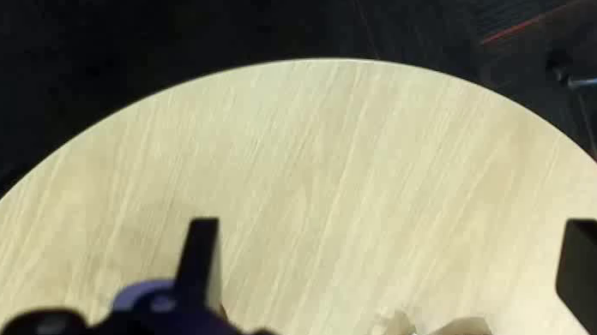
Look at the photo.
<question>What distance separates the point at column 327, row 281 from the camera?
A: 184mm B: 681mm C: 354mm</question>
<answer>B</answer>
<question>Guess how far the point at column 334, row 147 is from the lens.
A: 1030mm B: 652mm</question>
<answer>B</answer>
<question>Using depth, how far is the point at column 296, row 292 from the point at column 455, row 35?
A: 1356mm B: 954mm</question>
<answer>B</answer>
<question>What's the distance from my viewpoint to the point at column 287, row 123?
A: 452mm B: 898mm C: 637mm</question>
<answer>C</answer>
<question>Depth estimate for the point at column 473, row 296, please.
A: 723mm B: 1451mm C: 2912mm D: 360mm</question>
<answer>A</answer>
<question>Depth reading at the point at column 455, row 35?
A: 808mm B: 1448mm C: 450mm D: 251mm</question>
<answer>B</answer>
<question>Tell me the distance from the viewpoint to the point at column 296, row 292.
A: 1118mm B: 676mm C: 409mm</question>
<answer>B</answer>
